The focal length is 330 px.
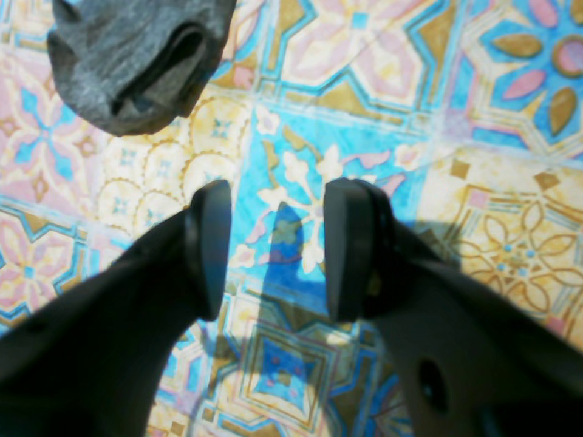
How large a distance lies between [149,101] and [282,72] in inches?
2.92

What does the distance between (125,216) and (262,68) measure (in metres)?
0.125

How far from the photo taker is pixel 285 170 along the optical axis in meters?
0.187

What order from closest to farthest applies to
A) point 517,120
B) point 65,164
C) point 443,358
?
point 443,358 < point 517,120 < point 65,164

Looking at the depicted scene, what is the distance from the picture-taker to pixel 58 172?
0.220 metres

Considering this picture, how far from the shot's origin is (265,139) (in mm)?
189

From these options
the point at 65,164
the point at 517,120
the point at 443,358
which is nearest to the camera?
the point at 443,358

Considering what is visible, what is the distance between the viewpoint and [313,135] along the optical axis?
182 mm

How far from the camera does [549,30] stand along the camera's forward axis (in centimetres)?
15.2

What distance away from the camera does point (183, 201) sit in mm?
202

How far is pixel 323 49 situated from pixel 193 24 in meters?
0.068

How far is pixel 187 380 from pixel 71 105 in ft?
0.592

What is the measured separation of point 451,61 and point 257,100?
10.2 cm

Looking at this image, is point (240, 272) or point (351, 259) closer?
point (351, 259)

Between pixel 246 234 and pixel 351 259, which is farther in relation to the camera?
pixel 246 234

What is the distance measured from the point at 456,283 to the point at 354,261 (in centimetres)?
2.3

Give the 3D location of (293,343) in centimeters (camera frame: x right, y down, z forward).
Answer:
(0.1, 7.3, 19.1)

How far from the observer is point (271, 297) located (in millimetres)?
193

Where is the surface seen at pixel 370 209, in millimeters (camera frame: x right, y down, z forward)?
(20, -2, 84)

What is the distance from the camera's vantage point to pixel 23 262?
0.231 meters

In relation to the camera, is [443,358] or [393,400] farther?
[393,400]

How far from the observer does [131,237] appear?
21.0 centimetres

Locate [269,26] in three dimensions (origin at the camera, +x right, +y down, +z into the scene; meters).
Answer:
(-0.012, -0.106, 0.182)
